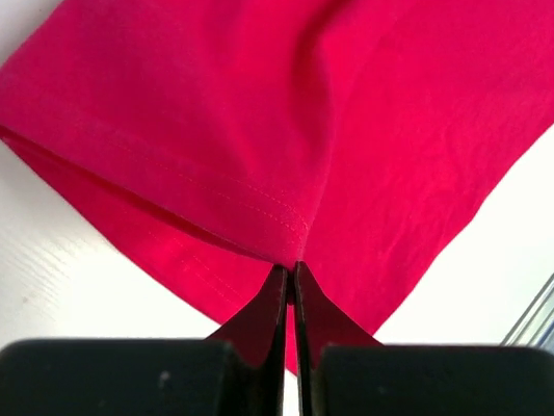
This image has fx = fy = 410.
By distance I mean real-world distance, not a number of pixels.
point-to-point distance pixel (0, 92)–pixel (423, 271): 314 millimeters
pixel (0, 92) range from camera: 190 millimeters
pixel (188, 395) camera distance: 31 millimeters
measured distance pixel (330, 179) to pixel (199, 313): 124 millimeters
depth to pixel (199, 313): 261 millimeters
distance camera to pixel (328, 0): 254 millimeters
range to pixel (117, 307): 237 millimeters
camera range to pixel (330, 179): 281 millimeters
